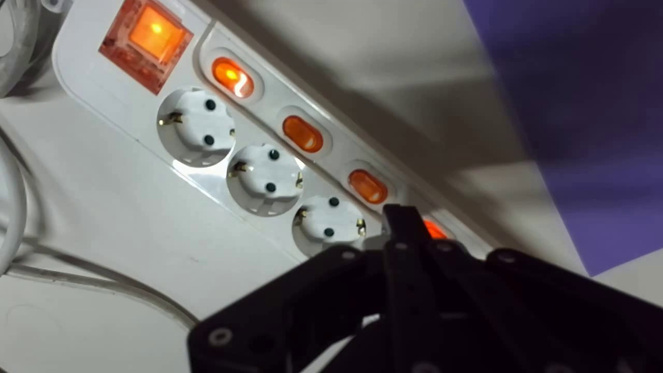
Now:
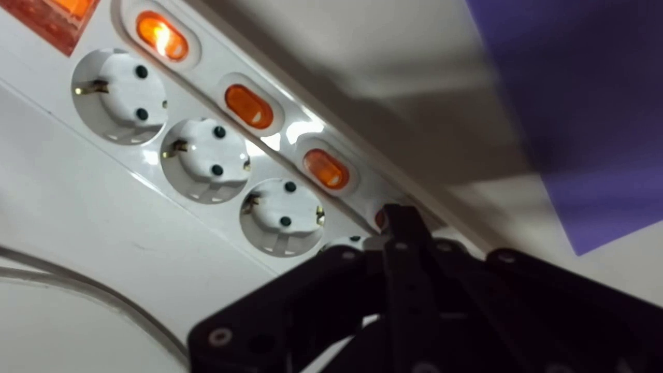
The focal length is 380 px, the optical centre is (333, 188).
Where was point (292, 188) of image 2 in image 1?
[335, 203]
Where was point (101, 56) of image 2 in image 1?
[179, 93]
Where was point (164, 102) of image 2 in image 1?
[232, 131]
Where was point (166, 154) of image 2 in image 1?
[230, 174]
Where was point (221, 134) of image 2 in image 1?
[275, 157]
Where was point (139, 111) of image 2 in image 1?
[206, 137]
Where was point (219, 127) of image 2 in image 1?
[273, 150]
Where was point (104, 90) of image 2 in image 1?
[179, 120]
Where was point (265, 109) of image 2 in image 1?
[317, 136]
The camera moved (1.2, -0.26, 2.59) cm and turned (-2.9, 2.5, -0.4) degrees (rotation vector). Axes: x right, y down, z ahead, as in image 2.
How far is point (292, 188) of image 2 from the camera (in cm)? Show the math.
In image 1: (335, 203)
Lens distortion: small
With the camera's turn undone = (335, 203) rotated by (2.9, -2.5, 0.4) degrees = (318, 184)
Disparity in x = 318 - 292 = 26 px
Pixels from centre = 318 - 333 = -15 px
Depth = (focal length * move right - pixels from centre * move ahead) / disparity = (380 * 1.2 - (-15) * 2.59) / 26 = (456 - (-38.85)) / 26 = 494.85 / 26 = 19.0 cm
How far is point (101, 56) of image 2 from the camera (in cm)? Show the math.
In image 1: (179, 93)
Lens distortion: small
With the camera's turn undone = (179, 93) rotated by (2.9, -2.5, 0.4) degrees = (158, 69)
Disparity in x = 158 - 101 = 57 px
Pixels from centre = 158 - 333 = -175 px
Depth = (focal length * move right - pixels from centre * move ahead) / disparity = (380 * 1.2 - (-175) * 2.59) / 57 = (456 - (-453.25)) / 57 = 909.25 / 57 = 16.0 cm
